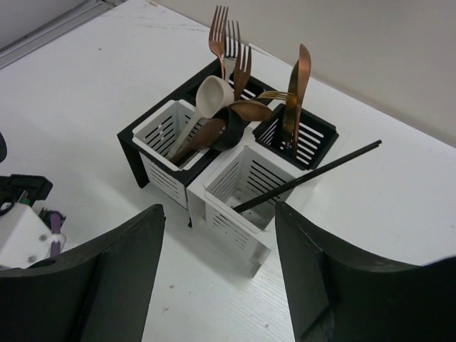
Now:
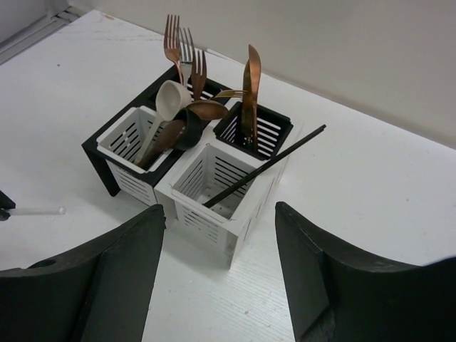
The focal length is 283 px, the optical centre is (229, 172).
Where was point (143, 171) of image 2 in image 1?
[177, 168]
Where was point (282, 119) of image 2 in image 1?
[327, 127]
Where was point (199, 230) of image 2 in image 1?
[227, 235]
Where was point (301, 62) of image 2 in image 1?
[348, 65]
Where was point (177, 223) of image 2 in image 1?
[204, 224]
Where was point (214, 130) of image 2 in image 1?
[253, 131]
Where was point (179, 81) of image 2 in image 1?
[221, 76]
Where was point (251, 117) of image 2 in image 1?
[294, 121]
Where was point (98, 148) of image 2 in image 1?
[133, 140]
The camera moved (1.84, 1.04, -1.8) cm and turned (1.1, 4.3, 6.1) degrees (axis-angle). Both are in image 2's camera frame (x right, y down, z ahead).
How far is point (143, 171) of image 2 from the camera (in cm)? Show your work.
Match in image 1: (177, 168)
Lens distortion: small
With the camera's turn undone = (177, 168) rotated by (-1.1, -4.3, -6.1) degrees = (155, 180)
Shift in x = 155 - 143 = 12 px
Pixels from centre = 155 - 229 = -74 px
Depth = (focal length · move right - pixels from centre · move ahead) / shift = (283 · 1.84 - (-74) · (-1.8)) / 12 = (520.72 - 133.2) / 12 = 387.52 / 12 = 32.3 cm
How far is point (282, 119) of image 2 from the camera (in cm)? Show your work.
Match in image 1: (327, 127)
Lens distortion: small
With the camera's turn undone = (327, 127) rotated by (-1.1, -4.3, -6.1) degrees = (299, 125)
Shift in x = 299 - 282 = 17 px
Pixels from centre = 299 - 229 = 70 px
Depth = (focal length · move right - pixels from centre · move ahead) / shift = (283 · 1.84 - 70 · (-1.8)) / 17 = (520.72 - (-126)) / 17 = 646.72 / 17 = 38.0 cm
